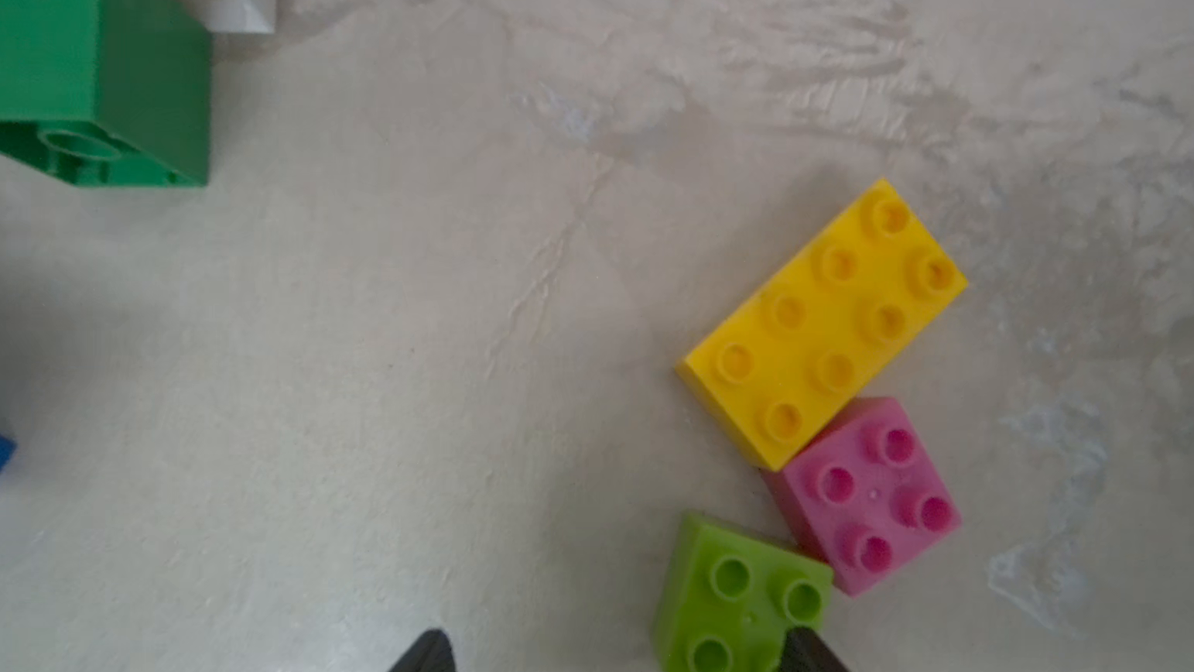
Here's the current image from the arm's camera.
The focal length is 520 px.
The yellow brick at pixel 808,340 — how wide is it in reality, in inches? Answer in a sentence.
Width-wise, the yellow brick at pixel 808,340 comes in at 1.3 in.
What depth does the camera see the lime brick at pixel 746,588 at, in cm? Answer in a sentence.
From the lens, the lime brick at pixel 746,588 is about 11.5 cm away.
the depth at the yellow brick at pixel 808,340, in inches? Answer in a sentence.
The estimated depth of the yellow brick at pixel 808,340 from the camera is 4.9 in.
